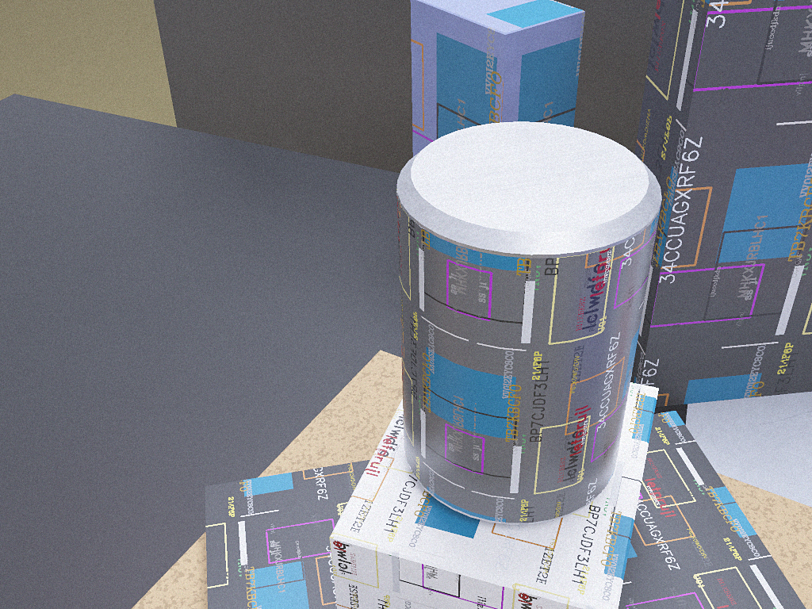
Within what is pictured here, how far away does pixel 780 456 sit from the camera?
50.4 cm

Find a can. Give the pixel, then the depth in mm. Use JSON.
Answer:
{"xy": [520, 314], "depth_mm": 231}

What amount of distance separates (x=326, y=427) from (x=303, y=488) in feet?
0.17

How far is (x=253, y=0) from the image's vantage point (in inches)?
42.28

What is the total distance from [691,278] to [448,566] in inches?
10.71

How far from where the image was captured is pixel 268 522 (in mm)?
378

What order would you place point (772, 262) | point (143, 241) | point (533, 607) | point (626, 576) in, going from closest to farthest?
point (533, 607) → point (626, 576) → point (772, 262) → point (143, 241)

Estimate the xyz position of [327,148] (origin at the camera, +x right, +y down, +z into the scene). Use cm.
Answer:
(-10.3, -20.3, 114.9)

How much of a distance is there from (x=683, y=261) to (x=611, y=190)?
0.26m

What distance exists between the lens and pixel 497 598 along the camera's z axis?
0.27m

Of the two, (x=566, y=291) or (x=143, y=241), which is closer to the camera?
(x=566, y=291)

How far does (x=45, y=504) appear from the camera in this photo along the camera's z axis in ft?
1.60

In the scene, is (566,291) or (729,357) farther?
(729,357)

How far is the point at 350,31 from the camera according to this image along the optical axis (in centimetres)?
103.9

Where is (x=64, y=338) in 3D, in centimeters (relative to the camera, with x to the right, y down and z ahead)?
(-23.5, 2.4, 60.7)

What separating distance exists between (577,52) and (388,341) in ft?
0.75

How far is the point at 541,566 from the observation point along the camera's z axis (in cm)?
27.1

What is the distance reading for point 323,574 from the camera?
356 mm
